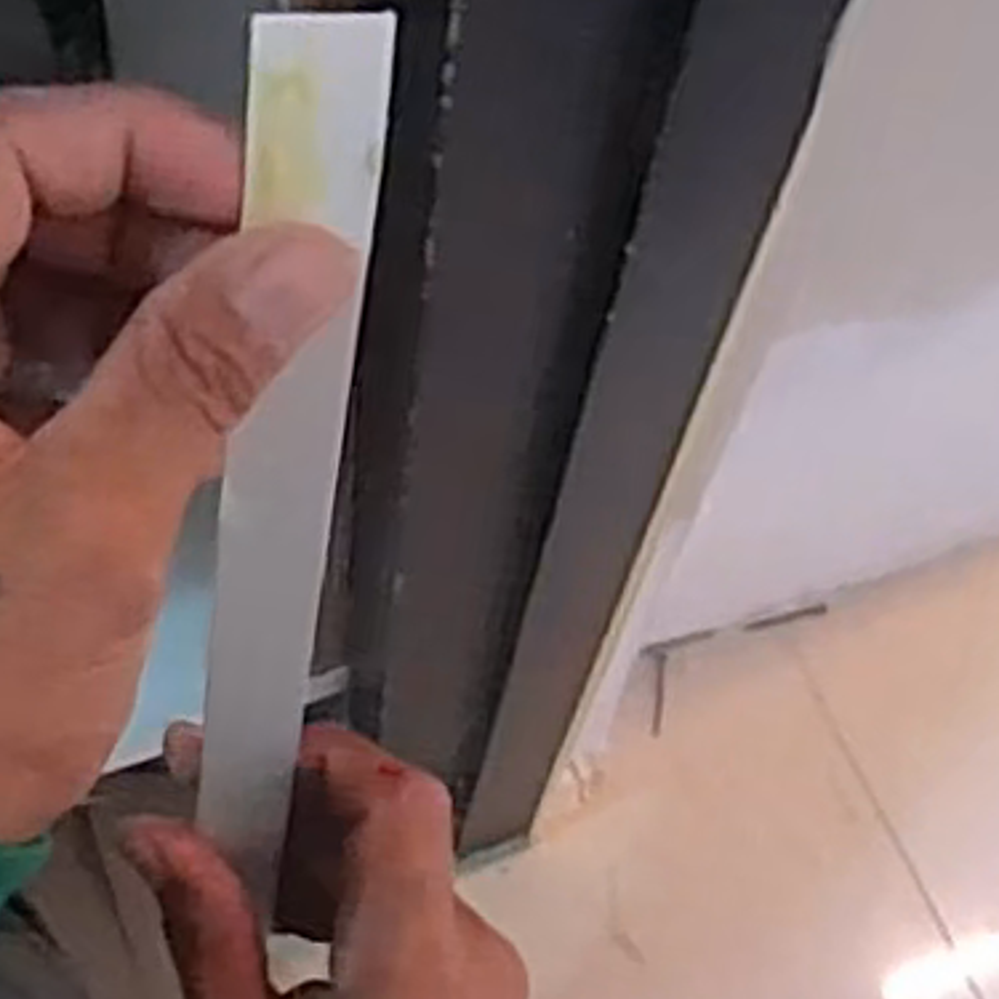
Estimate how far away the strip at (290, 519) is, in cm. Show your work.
Opposite edges: (324, 12), (261, 912)
Actual span: about 18.6 cm
Span in pixels = sqrt((324 - 261)^2 + (912 - 12)^2) = 902 px
Focal length: about 1640 px
Depth = focal length * actual span / span in pixels = 1640 * 18.6 / 902 = 33.8 cm
